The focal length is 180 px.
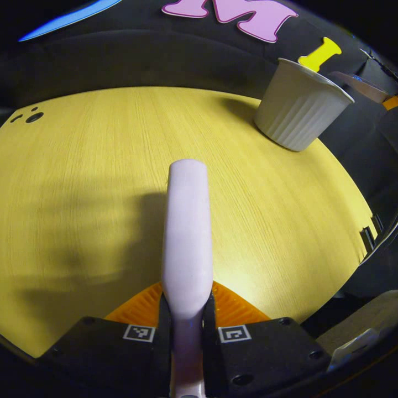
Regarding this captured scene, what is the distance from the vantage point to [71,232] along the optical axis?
18.4 cm

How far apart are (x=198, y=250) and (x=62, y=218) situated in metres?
0.198

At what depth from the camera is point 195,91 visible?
1.645 ft

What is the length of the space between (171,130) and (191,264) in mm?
318

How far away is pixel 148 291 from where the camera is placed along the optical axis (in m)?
0.113

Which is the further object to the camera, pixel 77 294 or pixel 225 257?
pixel 225 257

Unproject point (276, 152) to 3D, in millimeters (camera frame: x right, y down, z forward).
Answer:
(201, -137, 414)

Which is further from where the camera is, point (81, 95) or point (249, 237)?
point (81, 95)

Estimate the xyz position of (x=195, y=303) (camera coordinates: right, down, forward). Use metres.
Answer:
(-0.001, 0.080, 0.100)

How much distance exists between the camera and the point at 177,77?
1.430 feet

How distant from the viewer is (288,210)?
31.5 cm

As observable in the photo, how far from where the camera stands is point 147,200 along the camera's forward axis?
24.3 centimetres

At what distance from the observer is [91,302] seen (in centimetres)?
14.7

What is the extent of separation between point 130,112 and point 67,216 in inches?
12.08

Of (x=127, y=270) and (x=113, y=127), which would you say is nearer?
(x=127, y=270)

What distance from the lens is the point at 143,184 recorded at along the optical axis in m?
0.255

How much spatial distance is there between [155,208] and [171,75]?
48.5cm
